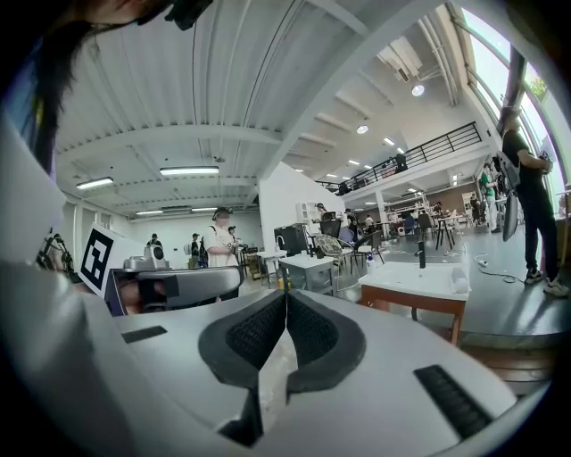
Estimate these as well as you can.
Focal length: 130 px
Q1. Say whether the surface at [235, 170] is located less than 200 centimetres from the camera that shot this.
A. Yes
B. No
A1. B

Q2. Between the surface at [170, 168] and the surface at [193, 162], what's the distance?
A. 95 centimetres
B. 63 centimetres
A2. B

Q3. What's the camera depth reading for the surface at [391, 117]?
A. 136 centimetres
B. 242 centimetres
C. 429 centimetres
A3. C

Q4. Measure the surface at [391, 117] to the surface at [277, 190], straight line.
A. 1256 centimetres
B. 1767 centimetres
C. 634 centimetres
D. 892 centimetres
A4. C

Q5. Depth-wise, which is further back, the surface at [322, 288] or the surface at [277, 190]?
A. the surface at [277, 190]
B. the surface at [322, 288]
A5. A

